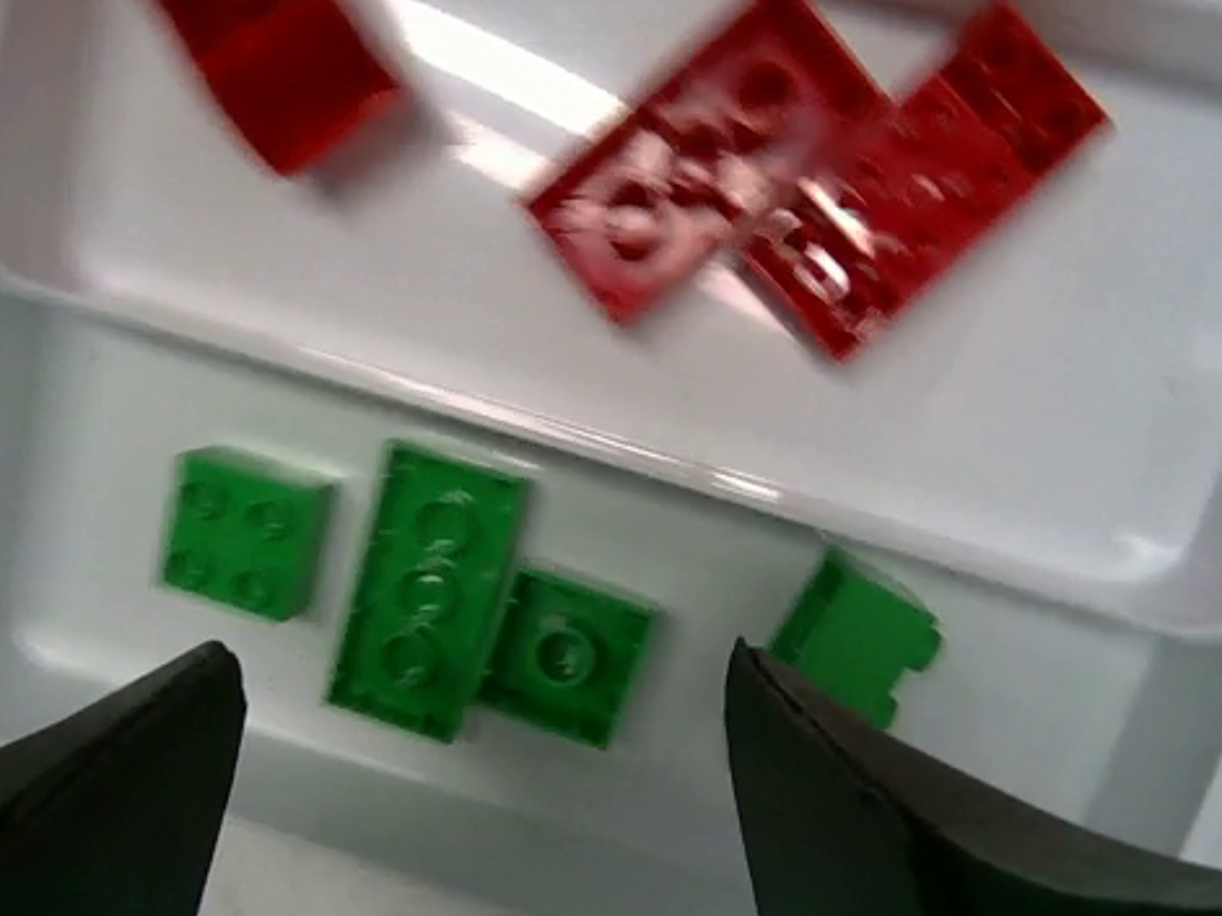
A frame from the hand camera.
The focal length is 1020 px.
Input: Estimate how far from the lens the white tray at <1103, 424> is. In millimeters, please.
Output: The white tray at <1103, 424> sits about 209 mm away.
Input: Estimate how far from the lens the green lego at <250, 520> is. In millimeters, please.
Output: The green lego at <250, 520> sits about 223 mm away.
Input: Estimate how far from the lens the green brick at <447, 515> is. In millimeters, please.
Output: The green brick at <447, 515> sits about 228 mm away.
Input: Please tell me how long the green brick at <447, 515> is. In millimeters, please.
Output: Somewhere around 63 mm.
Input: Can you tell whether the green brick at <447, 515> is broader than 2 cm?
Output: yes
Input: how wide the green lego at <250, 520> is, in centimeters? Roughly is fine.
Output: Looks like 3 cm.
